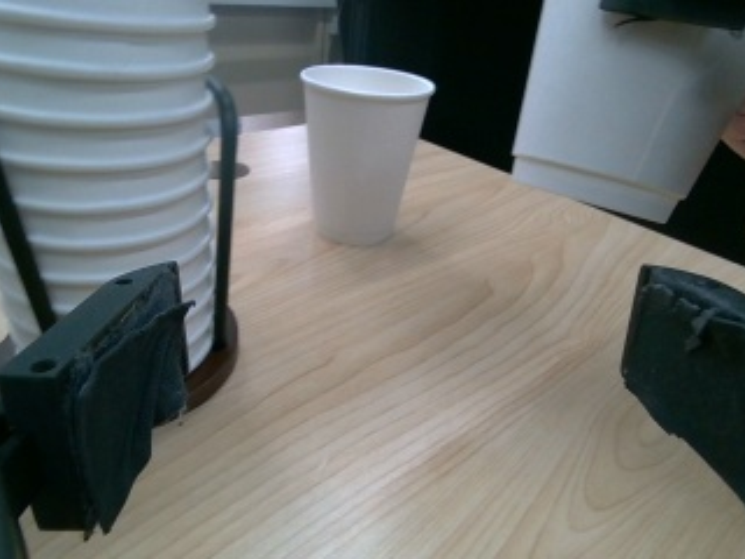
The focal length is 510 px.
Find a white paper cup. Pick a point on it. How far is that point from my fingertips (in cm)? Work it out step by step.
Where the fingertips would meet: pixel (396, 313), depth ≈ 11.4 cm
White paper cup: pixel (639, 85), depth ≈ 15.2 cm
Forward = object depth - fingertip depth = 15.2 - 11.4 = 3.8 cm
Right of the fingertips ≈ 7.7 cm
Down from the fingertips ≈ -6.6 cm
Total distance = √(forward² + right² + down²) = √(3.8² + 7.7² + (-6.6)²) = 10.8 cm
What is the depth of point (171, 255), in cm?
19.3
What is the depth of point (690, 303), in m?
0.081
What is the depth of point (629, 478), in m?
0.213
